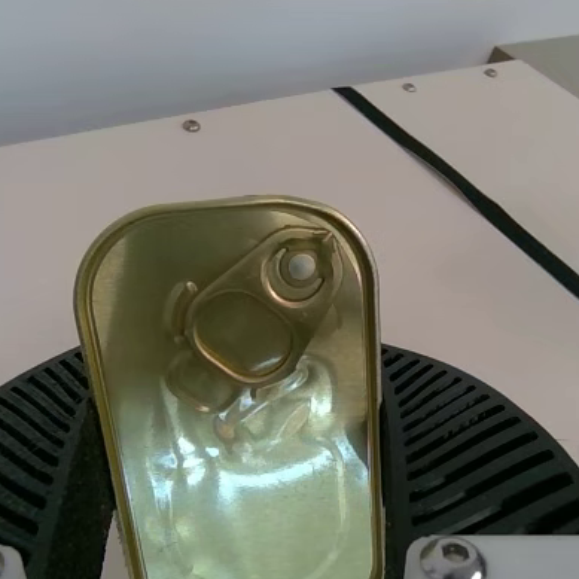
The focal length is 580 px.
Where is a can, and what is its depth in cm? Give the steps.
Position in the image: (225, 313)
Edges: (103, 436), (378, 409)
Size in pixels = sqrt((378 - 103)**2 + (436 - 409)**2) = 276 px
Real size ~ 5.2 cm
Depth = focal length * real size / size in pixels = 580 * 5.2 / 276 = 10.9 cm
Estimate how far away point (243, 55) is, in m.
0.519
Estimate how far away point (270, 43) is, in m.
0.527
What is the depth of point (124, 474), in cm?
10.9
